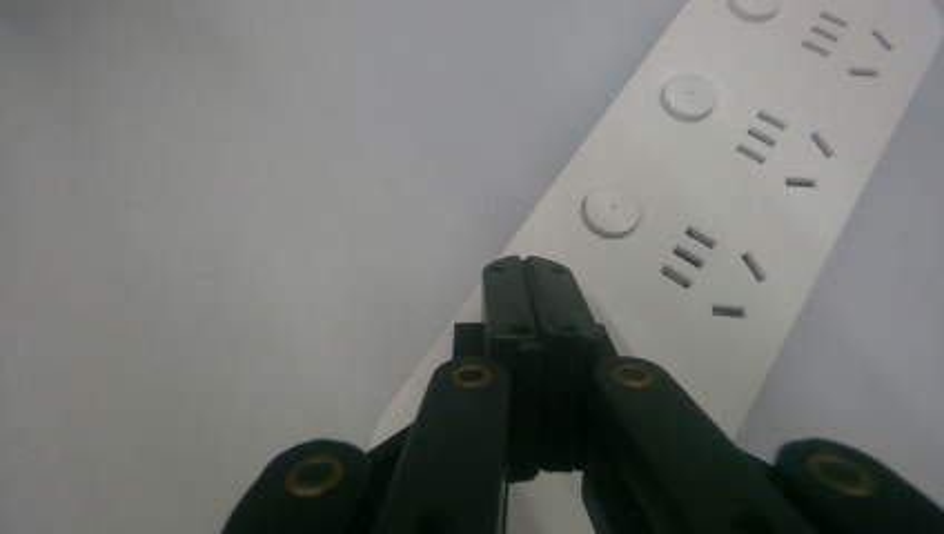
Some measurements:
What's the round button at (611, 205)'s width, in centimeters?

Looks like 1.4cm.

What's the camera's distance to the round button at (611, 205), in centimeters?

Roughly 12.3cm from the viewpoint.

